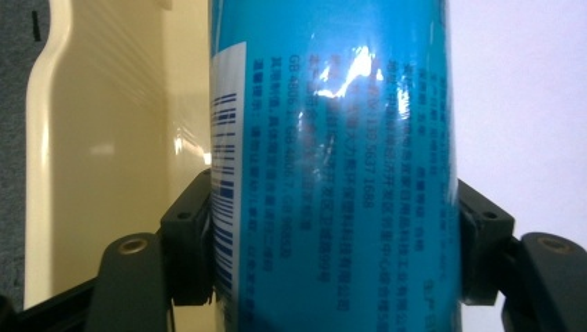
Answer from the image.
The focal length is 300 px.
Input: The spot at pixel column 202, row 148 and the blue can near column 332, row 166: distance?
Output: 24.5 cm
Input: What is the true 3D distance from the spot at pixel column 115, row 82 to the cream bin near column 104, row 139?
Output: 4.2 cm
Input: Estimate the distance between the camera and the spot at pixel column 115, row 82.
Output: 20.2 cm
Input: What's farther from the viewpoint: the spot at pixel column 137, row 152 or the cream bin near column 104, row 139?
Output: The spot at pixel column 137, row 152
